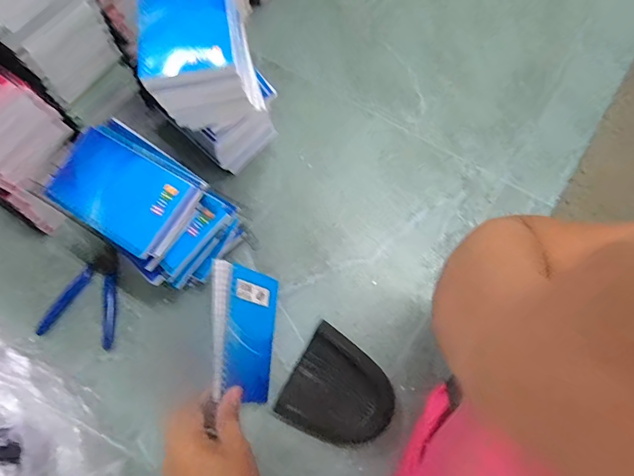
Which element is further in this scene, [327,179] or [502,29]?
[502,29]

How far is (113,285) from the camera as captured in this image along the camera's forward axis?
1.554 feet

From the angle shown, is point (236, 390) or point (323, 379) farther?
point (323, 379)

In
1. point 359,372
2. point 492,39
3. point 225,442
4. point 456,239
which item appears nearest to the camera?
point 225,442

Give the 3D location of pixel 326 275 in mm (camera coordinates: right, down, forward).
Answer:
(11, 42, 461)

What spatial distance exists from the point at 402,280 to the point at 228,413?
23.1 cm

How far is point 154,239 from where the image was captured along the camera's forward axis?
1.213ft

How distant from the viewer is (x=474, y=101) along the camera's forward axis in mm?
533

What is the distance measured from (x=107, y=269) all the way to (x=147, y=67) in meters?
0.248

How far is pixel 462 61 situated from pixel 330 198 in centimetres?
27.0

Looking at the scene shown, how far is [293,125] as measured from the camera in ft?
1.722

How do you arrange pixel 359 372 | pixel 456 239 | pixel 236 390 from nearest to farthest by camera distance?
pixel 236 390 → pixel 359 372 → pixel 456 239

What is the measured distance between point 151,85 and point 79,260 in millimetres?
254

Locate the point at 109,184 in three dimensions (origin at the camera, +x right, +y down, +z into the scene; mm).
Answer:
(-198, -51, 386)

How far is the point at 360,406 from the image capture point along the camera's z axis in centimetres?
40.5

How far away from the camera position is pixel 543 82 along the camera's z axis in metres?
0.534

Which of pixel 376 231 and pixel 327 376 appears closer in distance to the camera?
pixel 327 376

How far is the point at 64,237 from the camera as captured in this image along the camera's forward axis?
19.64 inches

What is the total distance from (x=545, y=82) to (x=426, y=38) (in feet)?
0.554

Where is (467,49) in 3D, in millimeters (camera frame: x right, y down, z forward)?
(205, -257, 553)

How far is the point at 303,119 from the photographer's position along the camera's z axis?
52.6 cm

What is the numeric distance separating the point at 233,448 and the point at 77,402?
0.581 feet

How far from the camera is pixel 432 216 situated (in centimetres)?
48.5
